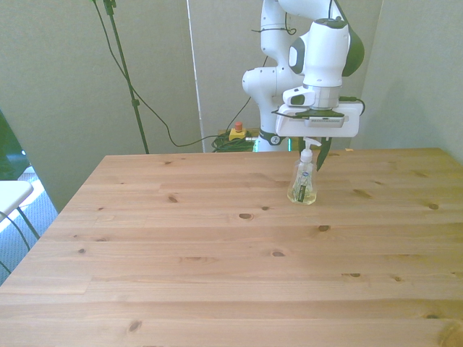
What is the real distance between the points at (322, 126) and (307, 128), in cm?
3.4
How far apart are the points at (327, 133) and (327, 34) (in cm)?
22.0
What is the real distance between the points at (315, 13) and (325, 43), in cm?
25.4
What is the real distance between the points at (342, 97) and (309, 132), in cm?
10.8
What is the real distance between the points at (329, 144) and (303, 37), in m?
0.261
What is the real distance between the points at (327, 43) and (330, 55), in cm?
2.5
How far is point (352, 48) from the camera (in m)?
0.673
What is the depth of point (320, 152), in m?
0.729
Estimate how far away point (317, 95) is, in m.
0.631
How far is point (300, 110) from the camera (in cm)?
66.3
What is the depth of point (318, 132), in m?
0.694
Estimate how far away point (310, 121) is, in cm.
68.3
